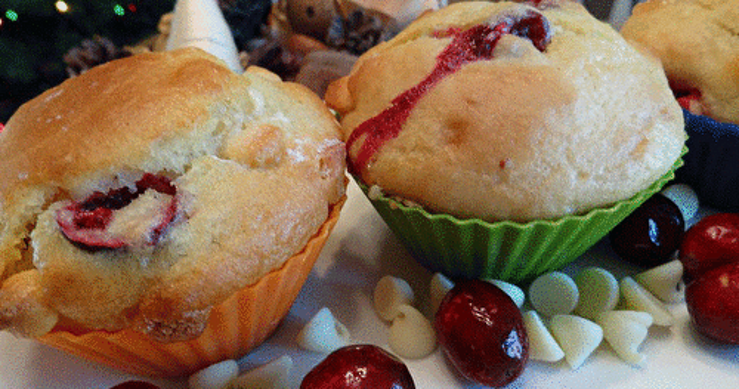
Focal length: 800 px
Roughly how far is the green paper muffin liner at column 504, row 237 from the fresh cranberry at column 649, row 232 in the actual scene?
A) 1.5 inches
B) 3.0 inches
A)
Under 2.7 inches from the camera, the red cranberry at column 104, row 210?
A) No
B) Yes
A)
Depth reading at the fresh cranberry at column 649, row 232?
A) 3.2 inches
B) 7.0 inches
B)
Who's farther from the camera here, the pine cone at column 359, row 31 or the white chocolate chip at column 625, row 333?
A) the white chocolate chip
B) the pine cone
B)
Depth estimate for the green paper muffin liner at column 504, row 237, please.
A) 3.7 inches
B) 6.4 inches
B)
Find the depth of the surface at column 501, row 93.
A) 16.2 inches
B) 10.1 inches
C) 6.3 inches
C)
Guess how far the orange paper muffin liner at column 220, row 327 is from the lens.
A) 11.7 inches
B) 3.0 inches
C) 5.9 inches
C)
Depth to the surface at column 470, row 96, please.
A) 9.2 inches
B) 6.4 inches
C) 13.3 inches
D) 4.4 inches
B)
